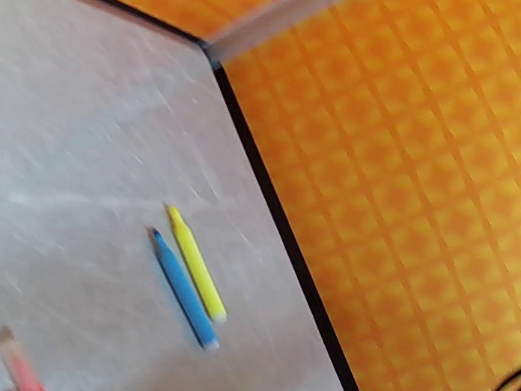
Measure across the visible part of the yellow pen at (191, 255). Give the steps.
Actual span ≈ 12.3 cm
Edge pixels: (170, 206), (220, 321)
Span in pixels = √((220 - 170)² + (321 - 206)²) = 125 px
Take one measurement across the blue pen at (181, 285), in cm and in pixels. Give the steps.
Actual span ≈ 12.4 cm
Edge pixels: (152, 229), (213, 348)
Span in pixels = √((213 - 152)² + (348 - 229)²) = 134 px
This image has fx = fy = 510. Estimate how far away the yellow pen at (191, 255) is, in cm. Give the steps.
Distance from the camera = focal length · actual span / span in pixels = 510 · 12.3 / 125 = 50.2 cm
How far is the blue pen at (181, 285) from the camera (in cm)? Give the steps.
Distance from the camera = focal length · actual span / span in pixels = 510 · 12.4 / 134 = 47.2 cm
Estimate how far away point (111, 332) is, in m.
0.36
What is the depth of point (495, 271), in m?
0.70
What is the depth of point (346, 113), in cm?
78.1
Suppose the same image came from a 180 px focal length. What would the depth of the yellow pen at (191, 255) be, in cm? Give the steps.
Distance from the camera = focal length · actual span / span in pixels = 180 · 12.3 / 125 = 17.7 cm
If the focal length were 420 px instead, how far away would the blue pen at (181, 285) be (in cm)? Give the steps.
Distance from the camera = focal length · actual span / span in pixels = 420 · 12.4 / 134 = 38.9 cm
